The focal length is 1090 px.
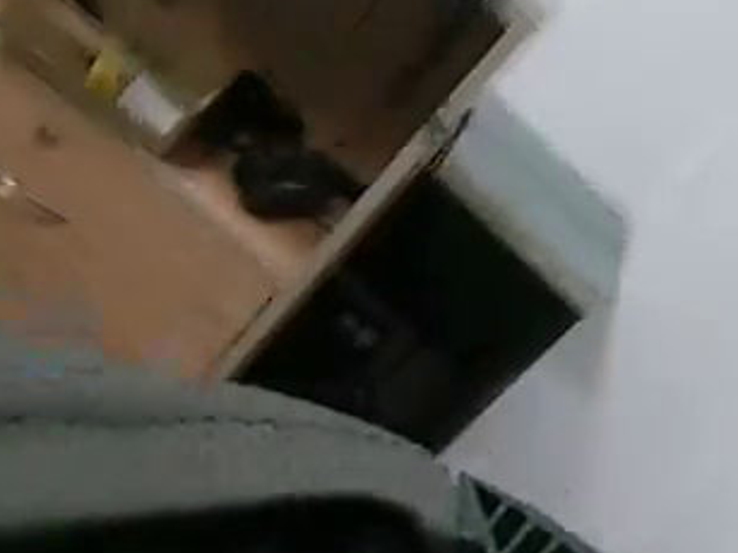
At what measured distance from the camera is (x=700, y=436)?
1.472 m

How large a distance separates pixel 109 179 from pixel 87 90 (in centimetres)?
7.9

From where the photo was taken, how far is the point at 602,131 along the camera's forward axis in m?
1.704

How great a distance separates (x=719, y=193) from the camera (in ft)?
5.293

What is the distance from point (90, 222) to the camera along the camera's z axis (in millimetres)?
1041

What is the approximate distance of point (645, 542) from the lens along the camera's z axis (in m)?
1.451

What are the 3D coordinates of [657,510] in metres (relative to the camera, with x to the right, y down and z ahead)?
(0.398, 0.324, 1.460)

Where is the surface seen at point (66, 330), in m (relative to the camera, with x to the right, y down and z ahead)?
(-0.282, 0.053, 1.073)

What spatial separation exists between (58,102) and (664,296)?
3.112 feet

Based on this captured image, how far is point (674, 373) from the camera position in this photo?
1552 millimetres

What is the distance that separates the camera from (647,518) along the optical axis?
1469 millimetres

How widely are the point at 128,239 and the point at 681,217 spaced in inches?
36.10

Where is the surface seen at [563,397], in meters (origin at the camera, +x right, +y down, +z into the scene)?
(0.300, 0.187, 1.661)

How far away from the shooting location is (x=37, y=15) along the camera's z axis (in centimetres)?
98.9

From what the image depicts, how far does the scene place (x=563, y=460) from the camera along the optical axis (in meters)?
1.617

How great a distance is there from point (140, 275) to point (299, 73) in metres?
0.292
